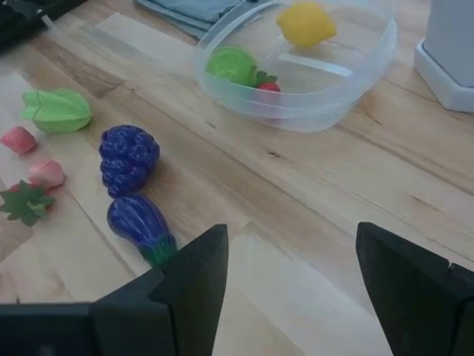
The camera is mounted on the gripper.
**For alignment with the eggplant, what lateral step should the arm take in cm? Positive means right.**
-10.2

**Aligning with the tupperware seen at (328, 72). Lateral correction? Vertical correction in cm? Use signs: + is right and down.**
5.5, -4.3

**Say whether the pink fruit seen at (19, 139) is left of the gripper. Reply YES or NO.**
YES

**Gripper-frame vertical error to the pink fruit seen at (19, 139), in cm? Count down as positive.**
2.4

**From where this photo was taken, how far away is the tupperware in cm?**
32.5

